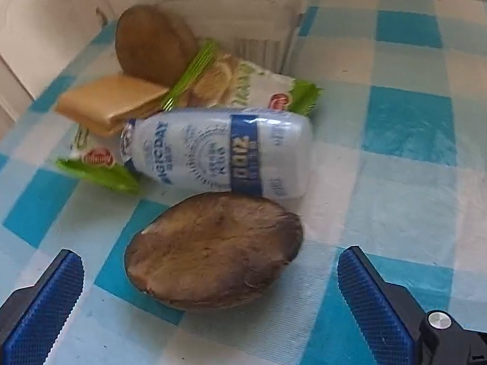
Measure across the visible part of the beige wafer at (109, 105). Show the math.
Real span ≈ 6.2 cm
Edge pixels: (70, 120), (161, 86)
Span in the image = √((161 - 70)² + (120 - 86)²) = 97 px
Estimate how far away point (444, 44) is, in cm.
19.9
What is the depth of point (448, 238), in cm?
12.1
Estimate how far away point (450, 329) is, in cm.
6.0
